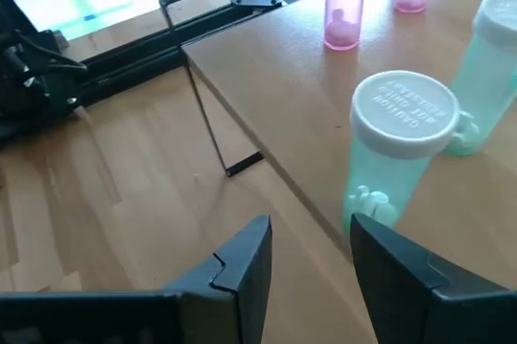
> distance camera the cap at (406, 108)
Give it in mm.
Approximately 89 millimeters.
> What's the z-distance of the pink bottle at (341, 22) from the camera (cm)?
Approximately 18.3 centimeters.
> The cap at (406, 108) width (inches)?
Approximately 1.2 inches.
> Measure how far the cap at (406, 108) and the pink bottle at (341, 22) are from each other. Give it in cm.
Approximately 11.8 centimeters.
